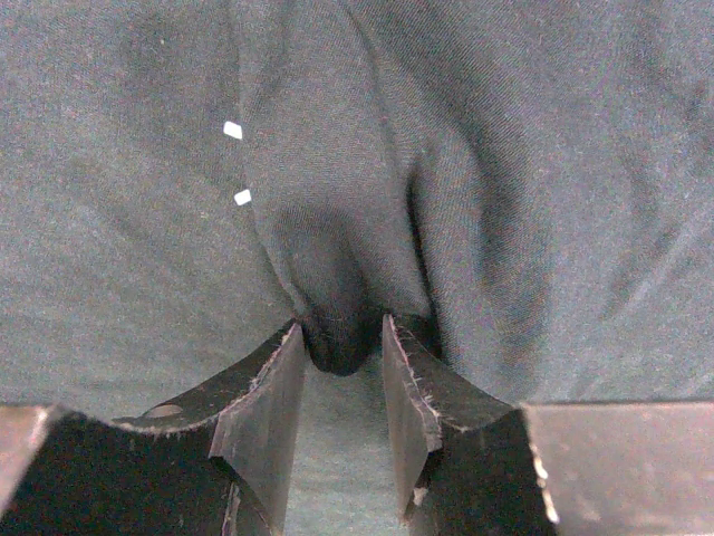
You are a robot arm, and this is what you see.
(1) how far is it the point at (389, 151) to the point at (523, 116)
Answer in millimetres.
Solution: 39 millimeters.
(2) Checking: how far is the point at (522, 332) from my camera right now (millimetres)?
Solution: 155 millimeters.
(3) Is it the case that the point at (484, 267) is closer to the camera than the point at (568, 76)? (Y/N)
Solution: N.
(4) Which lies at a shorter distance from the camera: the point at (488, 516) or the point at (523, 116)?
Solution: The point at (488, 516).
(5) How far does the point at (678, 187) lie from the point of view of this shot (millimetres)?
Solution: 138 millimeters.
(6) what is distance of the point at (389, 151) to the camera
Answer in millimetres.
Solution: 133 millimeters.
